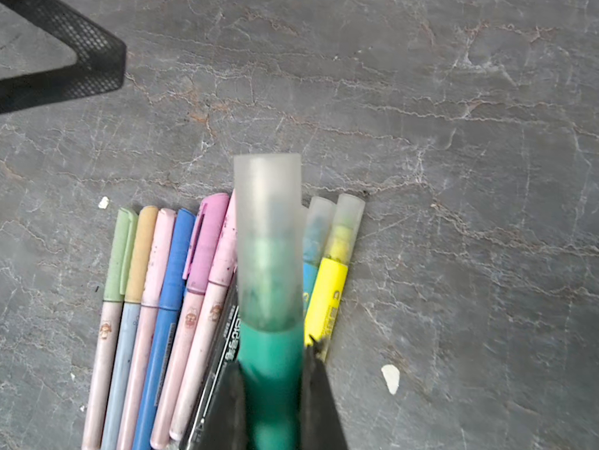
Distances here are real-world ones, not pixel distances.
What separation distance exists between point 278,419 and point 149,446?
0.19m

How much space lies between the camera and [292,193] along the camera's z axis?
8.5 cm

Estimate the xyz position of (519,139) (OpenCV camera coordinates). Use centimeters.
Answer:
(11.8, -4.5, 21.9)

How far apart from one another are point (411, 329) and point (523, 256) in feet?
0.21

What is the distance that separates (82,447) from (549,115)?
0.32 meters

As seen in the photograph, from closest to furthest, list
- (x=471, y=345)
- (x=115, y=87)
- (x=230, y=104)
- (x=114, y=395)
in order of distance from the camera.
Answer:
1. (x=115, y=87)
2. (x=471, y=345)
3. (x=114, y=395)
4. (x=230, y=104)

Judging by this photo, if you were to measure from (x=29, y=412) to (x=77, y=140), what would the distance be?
18.2 cm

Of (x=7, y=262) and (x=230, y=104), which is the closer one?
(x=230, y=104)

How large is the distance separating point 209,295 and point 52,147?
0.20 metres

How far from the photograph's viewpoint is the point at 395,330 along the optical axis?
220 mm

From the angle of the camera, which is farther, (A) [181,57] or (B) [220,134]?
(A) [181,57]

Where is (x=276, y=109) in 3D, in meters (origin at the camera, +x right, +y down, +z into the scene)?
(-0.015, -0.074, 0.261)

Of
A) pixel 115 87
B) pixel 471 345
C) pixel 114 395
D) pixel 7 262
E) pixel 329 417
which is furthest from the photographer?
pixel 7 262

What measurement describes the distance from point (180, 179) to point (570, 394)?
23.6cm

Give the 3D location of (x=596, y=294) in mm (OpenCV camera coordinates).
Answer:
(136, 28, 200)

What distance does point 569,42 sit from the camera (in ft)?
0.72

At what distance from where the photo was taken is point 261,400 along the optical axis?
0.277ft

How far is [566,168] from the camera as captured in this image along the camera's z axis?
211 mm

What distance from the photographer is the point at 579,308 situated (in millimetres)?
201

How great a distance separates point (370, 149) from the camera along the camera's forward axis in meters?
0.24

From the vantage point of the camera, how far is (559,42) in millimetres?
222

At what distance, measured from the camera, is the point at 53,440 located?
0.855ft

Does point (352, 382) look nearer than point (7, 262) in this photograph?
Yes
